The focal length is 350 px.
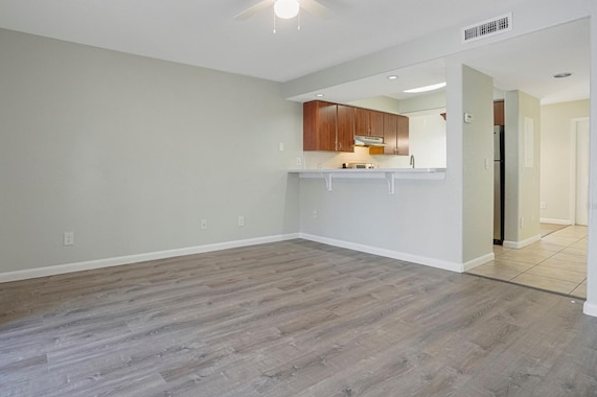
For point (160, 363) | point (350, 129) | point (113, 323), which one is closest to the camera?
point (160, 363)

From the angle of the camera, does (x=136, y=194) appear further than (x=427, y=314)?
Yes

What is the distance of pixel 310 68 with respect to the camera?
4945 mm

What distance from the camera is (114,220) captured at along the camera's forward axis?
415 centimetres

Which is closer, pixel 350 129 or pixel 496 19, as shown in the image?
pixel 496 19

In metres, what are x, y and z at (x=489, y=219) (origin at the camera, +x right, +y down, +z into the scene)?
(2.30, 0.26, 4.33)

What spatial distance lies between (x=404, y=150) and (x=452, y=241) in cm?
371

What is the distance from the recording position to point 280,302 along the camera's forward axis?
117 inches

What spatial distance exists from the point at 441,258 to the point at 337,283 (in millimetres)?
1371

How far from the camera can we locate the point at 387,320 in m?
2.62

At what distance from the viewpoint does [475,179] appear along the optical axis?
4.04m

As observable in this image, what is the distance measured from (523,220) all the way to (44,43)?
655cm

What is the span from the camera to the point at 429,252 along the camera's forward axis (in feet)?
13.7

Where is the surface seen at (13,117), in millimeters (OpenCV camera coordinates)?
(-2883, -816, 3511)

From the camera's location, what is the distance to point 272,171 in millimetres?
5637

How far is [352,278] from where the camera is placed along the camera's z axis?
3.67m

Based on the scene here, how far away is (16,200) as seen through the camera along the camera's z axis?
139 inches

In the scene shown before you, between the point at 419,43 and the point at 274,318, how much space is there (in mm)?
3195

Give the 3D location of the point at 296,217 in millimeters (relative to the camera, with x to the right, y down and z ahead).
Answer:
(-39, 332, 5996)

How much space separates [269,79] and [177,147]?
6.15 ft

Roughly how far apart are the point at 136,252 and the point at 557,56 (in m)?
5.15

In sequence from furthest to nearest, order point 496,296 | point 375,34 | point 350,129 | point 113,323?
point 350,129 → point 375,34 → point 496,296 → point 113,323

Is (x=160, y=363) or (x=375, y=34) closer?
(x=160, y=363)
